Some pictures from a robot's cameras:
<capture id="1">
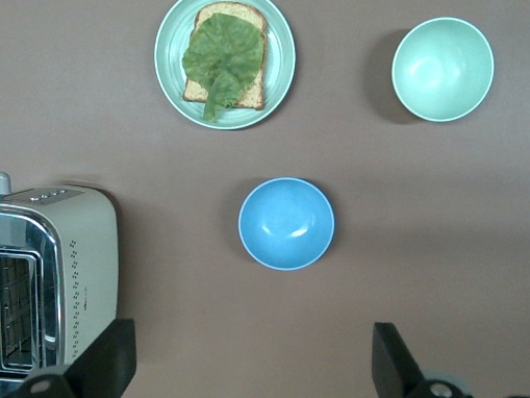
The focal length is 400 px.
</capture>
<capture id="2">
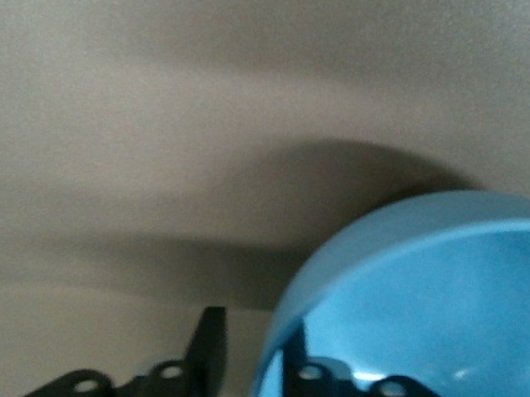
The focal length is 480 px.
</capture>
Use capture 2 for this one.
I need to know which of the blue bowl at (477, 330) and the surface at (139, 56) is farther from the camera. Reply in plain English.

Depth comparison of the blue bowl at (477, 330) and the surface at (139, 56): the farther is the blue bowl at (477, 330).

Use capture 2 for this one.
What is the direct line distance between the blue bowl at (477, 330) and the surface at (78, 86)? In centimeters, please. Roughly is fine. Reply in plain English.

A straight line from the blue bowl at (477, 330) to the surface at (78, 86) would be 17 centimeters long.

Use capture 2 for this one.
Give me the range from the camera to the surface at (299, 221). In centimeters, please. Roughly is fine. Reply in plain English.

The surface at (299, 221) is at a depth of 18 centimeters.

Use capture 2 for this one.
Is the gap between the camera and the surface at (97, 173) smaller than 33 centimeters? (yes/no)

yes

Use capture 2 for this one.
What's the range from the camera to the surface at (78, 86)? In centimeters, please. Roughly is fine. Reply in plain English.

The camera sees the surface at (78, 86) at a depth of 15 centimeters.

